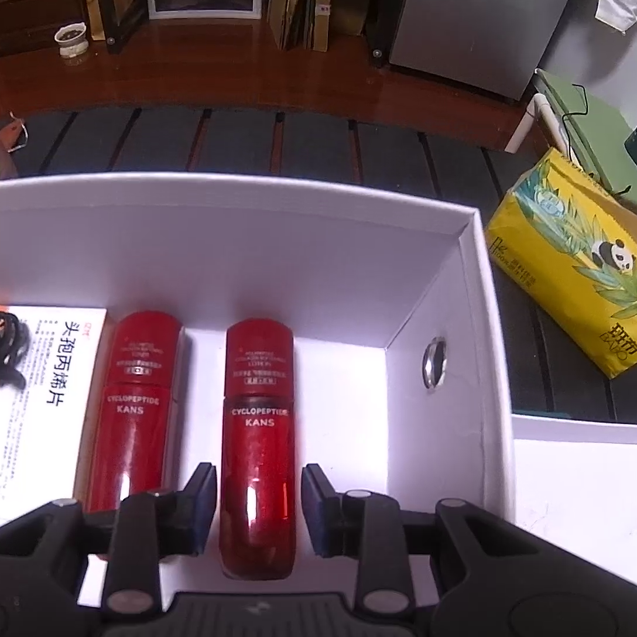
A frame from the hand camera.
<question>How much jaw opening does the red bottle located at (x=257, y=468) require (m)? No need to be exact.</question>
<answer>Something like 0.03 m.</answer>
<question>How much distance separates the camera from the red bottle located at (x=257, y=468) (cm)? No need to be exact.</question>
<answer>Roughly 17 cm from the viewpoint.</answer>
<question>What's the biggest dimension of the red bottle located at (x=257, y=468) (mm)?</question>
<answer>114 mm or so.</answer>
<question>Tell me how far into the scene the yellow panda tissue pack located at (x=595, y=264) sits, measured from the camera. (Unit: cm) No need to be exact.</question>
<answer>The depth is 19 cm.</answer>
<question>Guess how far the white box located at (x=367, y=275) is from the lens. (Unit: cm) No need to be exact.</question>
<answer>That's 16 cm.</answer>
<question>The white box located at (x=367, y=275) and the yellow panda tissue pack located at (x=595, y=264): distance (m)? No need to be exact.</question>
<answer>The distance is about 0.16 m.</answer>
